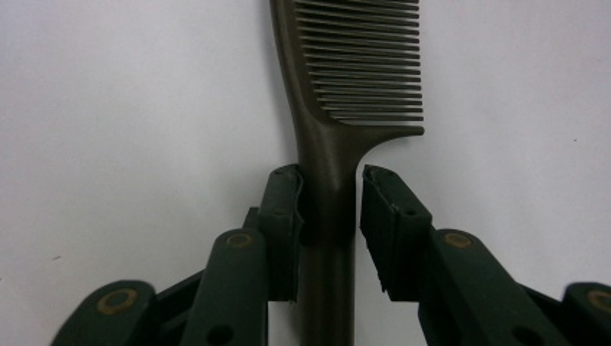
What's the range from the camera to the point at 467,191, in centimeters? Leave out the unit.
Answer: 12.3
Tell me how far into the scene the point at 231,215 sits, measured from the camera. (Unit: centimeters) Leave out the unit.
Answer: 10.6
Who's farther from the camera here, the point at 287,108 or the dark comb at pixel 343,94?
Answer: point at 287,108
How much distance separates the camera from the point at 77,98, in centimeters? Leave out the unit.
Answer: 9.2
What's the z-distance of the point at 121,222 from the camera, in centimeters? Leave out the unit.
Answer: 9.9
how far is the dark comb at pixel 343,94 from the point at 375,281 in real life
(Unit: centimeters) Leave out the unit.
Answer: 7.4
